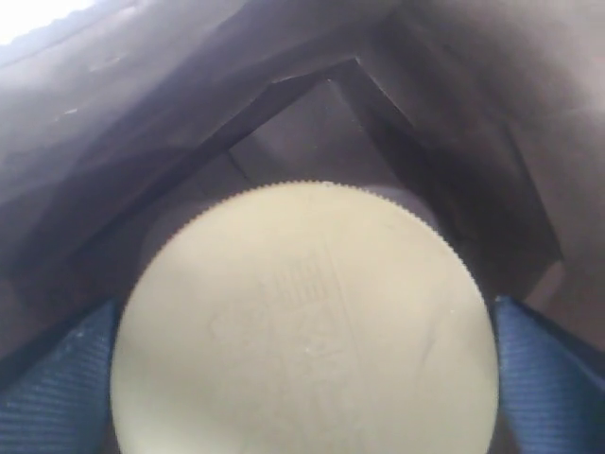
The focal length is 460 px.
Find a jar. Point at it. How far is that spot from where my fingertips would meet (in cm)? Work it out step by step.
Where the fingertips would meet: pixel (307, 329), depth ≈ 12.0 cm
Jar: pixel (302, 322), depth ≈ 9.0 cm
Ahead = object depth − fingertip depth = 9.0 − 12.0 = -3.0 cm
Right of the fingertips ≈ -0.1 cm
Down from the fingertips ≈ -0.9 cm
Straight-line distance = √(ahead² + right² + down²) = √((-3.0)² + (-0.1)² + (-0.9)²) = 3.1 cm
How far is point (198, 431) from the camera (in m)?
0.086
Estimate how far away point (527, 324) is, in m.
0.088
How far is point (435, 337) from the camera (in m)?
0.092
